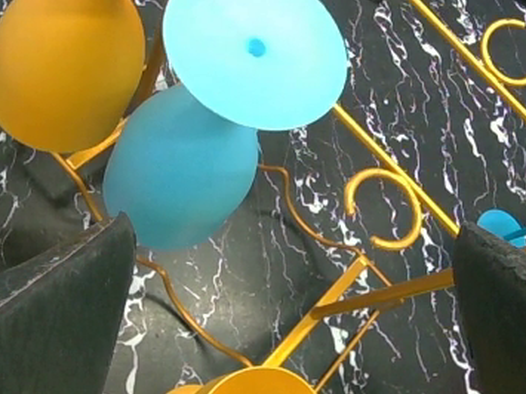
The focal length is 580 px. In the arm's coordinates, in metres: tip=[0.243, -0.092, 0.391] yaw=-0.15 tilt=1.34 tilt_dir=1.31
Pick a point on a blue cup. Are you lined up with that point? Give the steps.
Blue cup: pixel (181, 166)
Spot straight below the gripper: (91, 359)
Gap right in the picture ~ 0.000 m
Gap up in the picture ~ 0.068 m
Picture right, in the arm's axes = (cos(yaw), sin(yaw)) = (cos(-0.15), sin(-0.15)) = (0.989, -0.149)
Picture up, in the arm's axes = (-sin(yaw), cos(yaw)) = (0.149, 0.989)
Move = gap right * picture right + gap up * picture up = 0.000 * (0.989, -0.149) + 0.068 * (0.149, 0.989) = (0.010, 0.067) m
Goal = tip + move = (0.243, -0.092) + (0.010, 0.067) = (0.253, -0.025) m
Length of the move = sqrt(0.010**2 + 0.067**2) = 0.068 m
Lined up (within 0.02 m)? 0.068 >= 0.02, so no
